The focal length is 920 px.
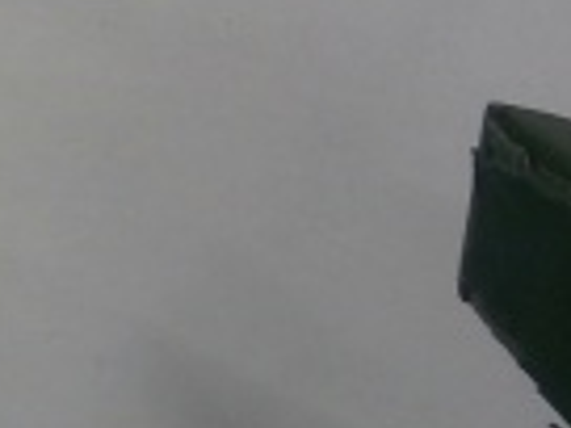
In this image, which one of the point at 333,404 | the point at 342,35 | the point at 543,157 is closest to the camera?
the point at 543,157

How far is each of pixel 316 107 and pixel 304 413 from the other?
0.198 ft

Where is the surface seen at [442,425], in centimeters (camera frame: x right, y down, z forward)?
(2.3, 3.3, 15.8)

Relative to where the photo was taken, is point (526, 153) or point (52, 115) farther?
point (52, 115)

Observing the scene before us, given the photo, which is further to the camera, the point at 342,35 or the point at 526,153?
the point at 342,35

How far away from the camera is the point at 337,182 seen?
0.177 meters

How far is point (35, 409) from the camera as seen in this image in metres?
0.150

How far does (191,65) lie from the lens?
18.7 cm

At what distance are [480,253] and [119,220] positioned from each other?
3.38 inches

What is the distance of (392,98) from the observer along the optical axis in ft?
0.615

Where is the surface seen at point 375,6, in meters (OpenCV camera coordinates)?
(0.018, -0.044, 0.199)

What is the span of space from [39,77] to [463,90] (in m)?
0.084

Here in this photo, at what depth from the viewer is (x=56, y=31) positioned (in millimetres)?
188

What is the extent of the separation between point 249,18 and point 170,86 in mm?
24

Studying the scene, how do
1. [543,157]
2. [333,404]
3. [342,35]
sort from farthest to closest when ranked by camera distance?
[342,35] > [333,404] > [543,157]

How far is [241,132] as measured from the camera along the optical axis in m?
0.180

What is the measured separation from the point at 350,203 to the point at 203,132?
31 millimetres

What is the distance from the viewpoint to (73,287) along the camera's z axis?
6.33 inches

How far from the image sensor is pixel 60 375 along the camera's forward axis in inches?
6.04

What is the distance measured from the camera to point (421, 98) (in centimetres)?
18.8

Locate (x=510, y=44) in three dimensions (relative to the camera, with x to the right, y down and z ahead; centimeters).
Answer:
(4.4, -3.5, 19.7)
